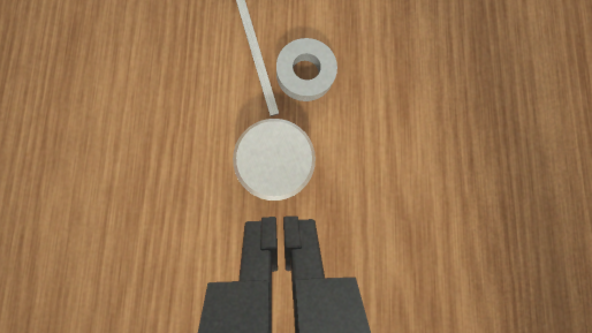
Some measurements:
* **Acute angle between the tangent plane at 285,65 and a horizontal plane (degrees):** 0
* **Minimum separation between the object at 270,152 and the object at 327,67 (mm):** 35
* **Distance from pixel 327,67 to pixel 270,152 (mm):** 120
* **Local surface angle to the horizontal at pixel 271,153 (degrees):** 0
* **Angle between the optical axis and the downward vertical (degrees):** 8
